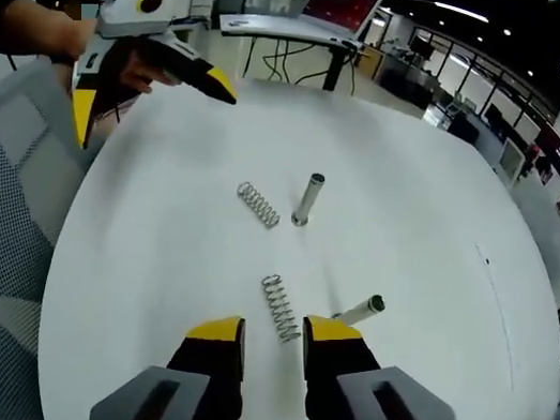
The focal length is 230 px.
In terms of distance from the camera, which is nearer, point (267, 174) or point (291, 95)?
point (267, 174)

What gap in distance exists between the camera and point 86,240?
0.495 ft

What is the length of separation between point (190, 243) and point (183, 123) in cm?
20.1

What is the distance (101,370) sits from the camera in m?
0.092

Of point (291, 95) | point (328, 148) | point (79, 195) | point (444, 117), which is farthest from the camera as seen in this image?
point (444, 117)

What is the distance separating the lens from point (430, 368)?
0.142m

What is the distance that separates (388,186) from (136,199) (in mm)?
316

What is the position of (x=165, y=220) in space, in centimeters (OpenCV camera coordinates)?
(-10.3, 0.8, 18.7)

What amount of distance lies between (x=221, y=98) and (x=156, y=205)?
0.422ft

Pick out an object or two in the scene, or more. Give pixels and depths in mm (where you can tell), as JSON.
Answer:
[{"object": "grey mesh chair", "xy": [0, 245]}, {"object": "leaning pin", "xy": [360, 312], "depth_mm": 126}]

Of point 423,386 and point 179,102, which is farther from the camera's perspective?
point 179,102

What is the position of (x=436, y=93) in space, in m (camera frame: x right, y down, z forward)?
(3.694, -2.754, 3.871)

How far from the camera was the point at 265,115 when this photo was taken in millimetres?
350

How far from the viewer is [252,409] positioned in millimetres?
107

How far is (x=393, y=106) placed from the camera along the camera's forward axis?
11.176ft

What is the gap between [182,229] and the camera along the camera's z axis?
186 millimetres

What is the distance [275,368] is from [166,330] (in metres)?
0.082

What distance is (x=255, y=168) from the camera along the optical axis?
0.257m
